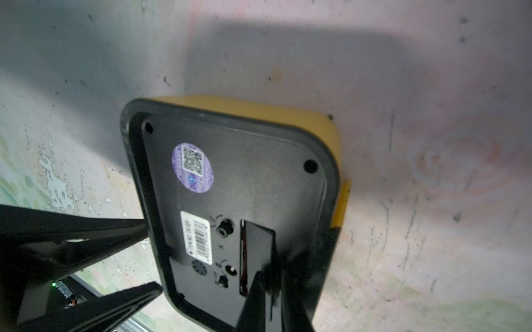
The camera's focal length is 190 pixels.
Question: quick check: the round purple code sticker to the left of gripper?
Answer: Yep

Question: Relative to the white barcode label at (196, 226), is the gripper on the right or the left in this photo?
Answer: Right

